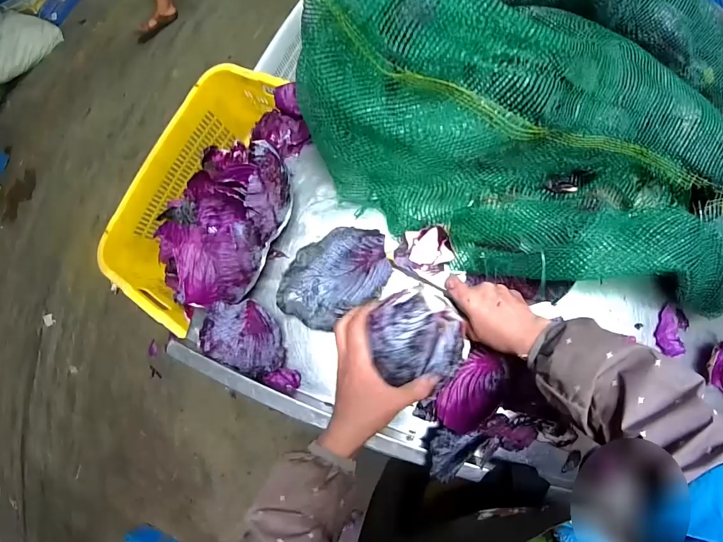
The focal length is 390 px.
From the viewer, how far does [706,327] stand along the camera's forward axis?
41.9cm

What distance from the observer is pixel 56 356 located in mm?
1378

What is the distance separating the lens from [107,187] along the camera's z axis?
4.944 ft

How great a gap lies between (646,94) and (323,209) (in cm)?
45.3

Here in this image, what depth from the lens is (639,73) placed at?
13.83 inches

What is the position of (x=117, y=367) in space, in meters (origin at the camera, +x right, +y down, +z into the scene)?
(-0.996, 0.387, 1.339)

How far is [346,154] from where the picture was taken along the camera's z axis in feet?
1.380

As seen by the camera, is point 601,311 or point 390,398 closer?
point 390,398

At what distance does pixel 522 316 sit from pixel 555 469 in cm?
23.8

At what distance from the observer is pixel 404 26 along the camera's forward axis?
0.284m

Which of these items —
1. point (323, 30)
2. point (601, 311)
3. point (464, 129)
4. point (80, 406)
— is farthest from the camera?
point (80, 406)

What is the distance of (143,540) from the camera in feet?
3.608

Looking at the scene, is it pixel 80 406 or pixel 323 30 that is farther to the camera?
pixel 80 406

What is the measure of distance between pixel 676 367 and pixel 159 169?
1.030m

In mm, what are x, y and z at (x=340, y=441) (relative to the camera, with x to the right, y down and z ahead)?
(-20, 160, 343)

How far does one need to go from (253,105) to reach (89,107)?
1381 mm

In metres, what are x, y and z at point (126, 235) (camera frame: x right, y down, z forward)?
(-0.593, -0.093, 0.859)

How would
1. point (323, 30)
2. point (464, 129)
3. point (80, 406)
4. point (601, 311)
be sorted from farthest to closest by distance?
point (80, 406) → point (601, 311) → point (464, 129) → point (323, 30)

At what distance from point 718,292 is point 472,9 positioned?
1.416ft

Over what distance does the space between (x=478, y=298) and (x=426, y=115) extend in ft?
0.654

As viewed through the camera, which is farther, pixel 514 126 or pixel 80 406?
pixel 80 406

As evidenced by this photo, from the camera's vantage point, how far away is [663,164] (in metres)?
0.371

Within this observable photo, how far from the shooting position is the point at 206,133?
0.941m
